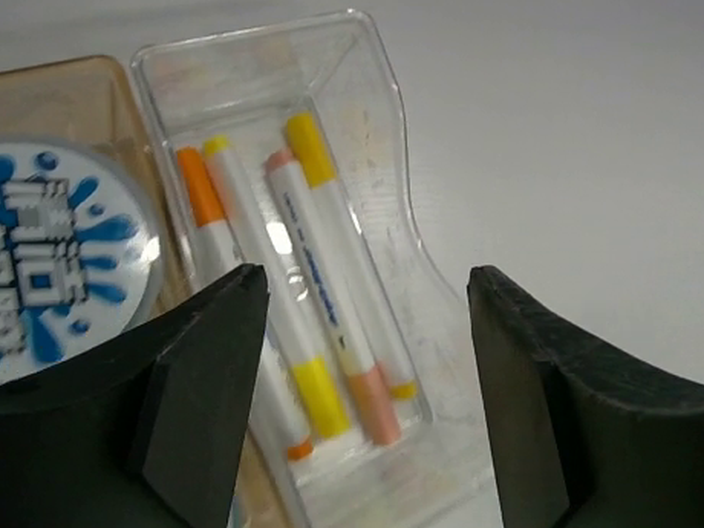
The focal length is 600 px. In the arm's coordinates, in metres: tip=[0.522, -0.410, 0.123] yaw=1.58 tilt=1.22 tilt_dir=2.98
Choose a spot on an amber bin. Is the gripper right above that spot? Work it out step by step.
Amber bin: pixel (48, 80)
Spot straight below the gripper: (279, 317)
Offset right in the picture ≈ -0.080 m
Offset up in the picture ≈ 0.052 m
Picture right, in the arm's axes = (cos(yaw), sin(yaw)) = (cos(1.58), sin(1.58)) = (-0.009, 1.000)
Picture up, in the arm's axes = (-sin(yaw), cos(yaw)) = (-1.000, -0.009)
Move = offset right * picture right + offset up * picture up = -0.080 * (-0.009, 1.000) + 0.052 * (-1.000, -0.009) = (-0.051, -0.080) m
New position = tip + move = (0.522, -0.410) + (-0.051, -0.080) = (0.471, -0.490) m
Distance to move = sqrt((-0.051)^2 + (-0.080)^2) = 0.095 m
Lined up (within 0.02 m)? 0.095 >= 0.02, so no
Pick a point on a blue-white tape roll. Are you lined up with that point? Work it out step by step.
Blue-white tape roll: pixel (17, 264)
Spot straight below the gripper: (279, 317)
Offset right in the picture ≈ -0.079 m
Offset up in the picture ≈ 0.002 m
Picture right, in the arm's axes = (cos(yaw), sin(yaw)) = (cos(1.58), sin(1.58)) = (-0.009, 1.000)
Picture up, in the arm's axes = (-sin(yaw), cos(yaw)) = (-1.000, -0.009)
Move = offset right * picture right + offset up * picture up = -0.079 * (-0.009, 1.000) + 0.002 * (-1.000, -0.009) = (-0.001, -0.079) m
New position = tip + move = (0.522, -0.410) + (-0.001, -0.079) = (0.521, -0.489) m
Distance to move = sqrt((-0.001)^2 + (-0.079)^2) = 0.079 m
Lined up (within 0.02 m)? 0.079 >= 0.02, so no
